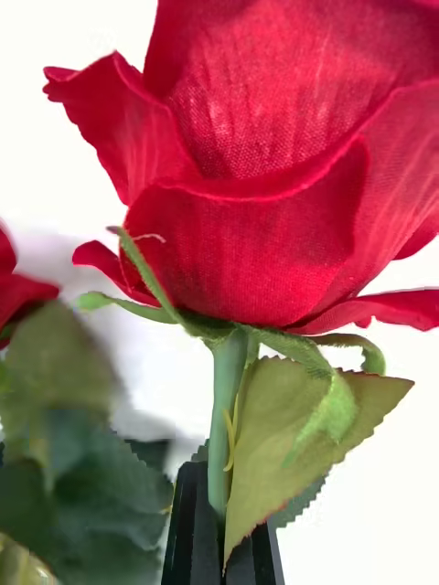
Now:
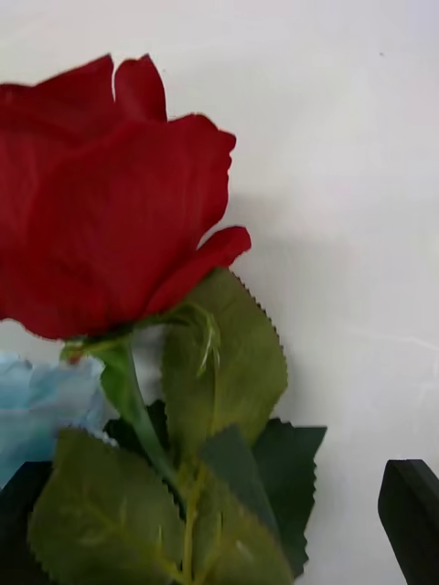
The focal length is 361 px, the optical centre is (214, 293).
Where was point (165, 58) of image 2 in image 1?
out of view
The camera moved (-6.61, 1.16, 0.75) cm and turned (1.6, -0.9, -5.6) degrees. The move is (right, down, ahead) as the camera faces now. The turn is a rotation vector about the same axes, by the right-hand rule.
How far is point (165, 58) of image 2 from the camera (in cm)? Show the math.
In image 1: out of view, so can't triangulate
Depth by eye ≈ 13.9 cm
